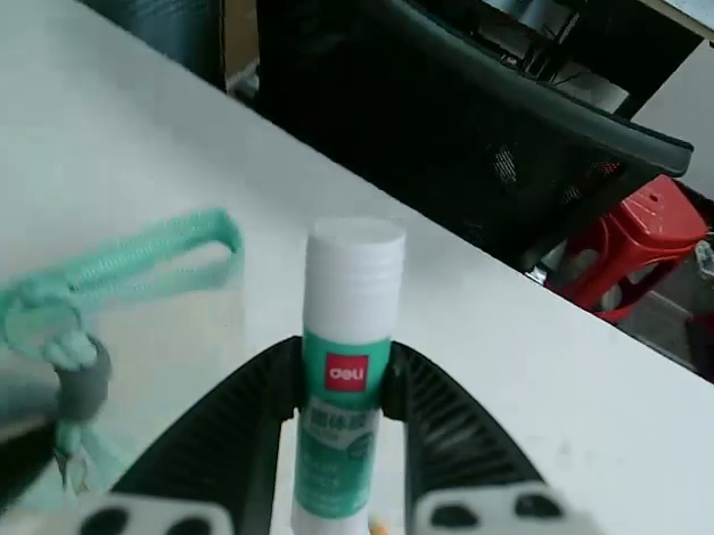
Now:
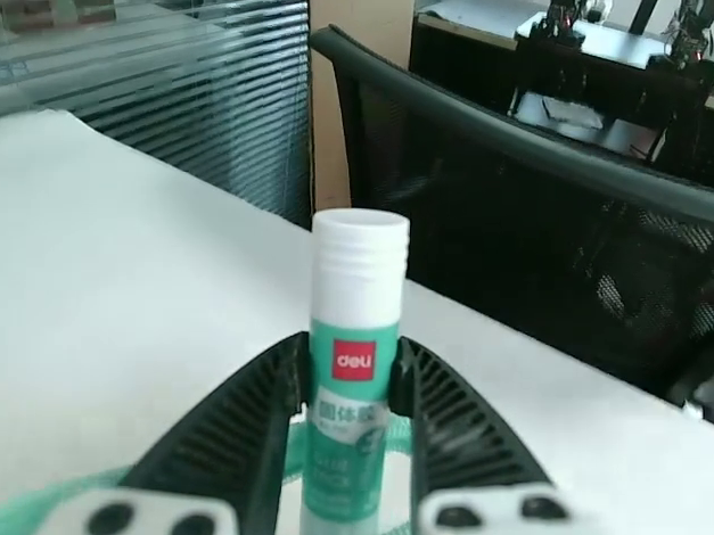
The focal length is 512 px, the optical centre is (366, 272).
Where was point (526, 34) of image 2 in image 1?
out of view
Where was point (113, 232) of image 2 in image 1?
[11, 73]
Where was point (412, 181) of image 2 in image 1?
[327, 40]
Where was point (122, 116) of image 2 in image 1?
out of view
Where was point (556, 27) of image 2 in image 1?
out of view
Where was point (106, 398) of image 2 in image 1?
[25, 243]
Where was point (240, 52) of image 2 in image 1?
out of view
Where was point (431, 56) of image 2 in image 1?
out of view
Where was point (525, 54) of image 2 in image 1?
out of view
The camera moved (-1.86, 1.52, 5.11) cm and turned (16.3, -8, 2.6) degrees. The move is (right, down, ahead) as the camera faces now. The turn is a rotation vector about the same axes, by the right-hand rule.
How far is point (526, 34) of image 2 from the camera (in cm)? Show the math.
In image 1: out of view, so can't triangulate
Estimated depth ≈ 132.5 cm
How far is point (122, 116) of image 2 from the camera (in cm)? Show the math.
In image 1: out of view, so can't triangulate
Estimated depth ≈ 94.1 cm
